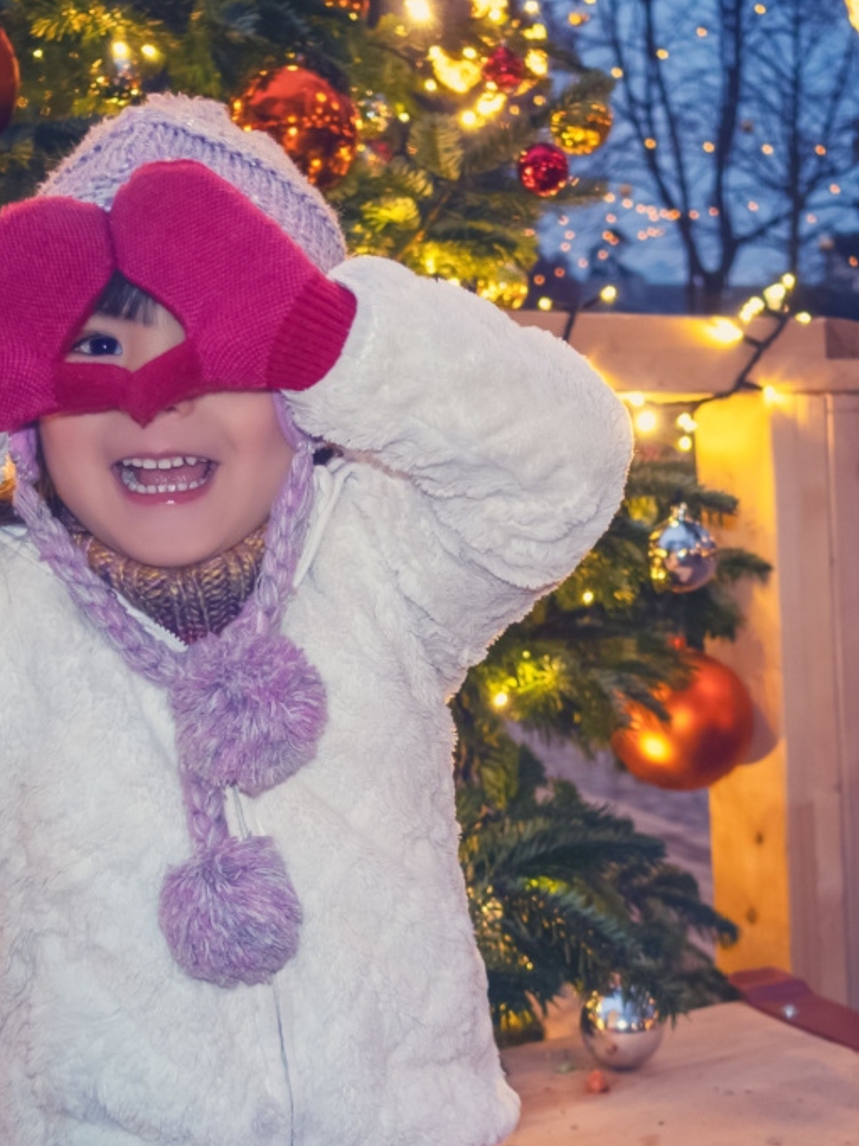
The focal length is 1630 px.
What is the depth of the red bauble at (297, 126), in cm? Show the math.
Edges: (248, 85), (349, 167)
Actual size ≈ 21.7 cm
Size in pixels = √((349 − 248)² + (167 − 85)²) = 130 px
Depth = focal length × actual size / size in pixels = 1630 × 21.7 / 130 = 272.1 cm
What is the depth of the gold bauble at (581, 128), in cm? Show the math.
Edges: (549, 126), (612, 126)
Actual size ≈ 12.1 cm
Size in pixels = 612 − 549 = 63 px
Depth = focal length × actual size / size in pixels = 1630 × 12.1 / 63 = 313.1 cm
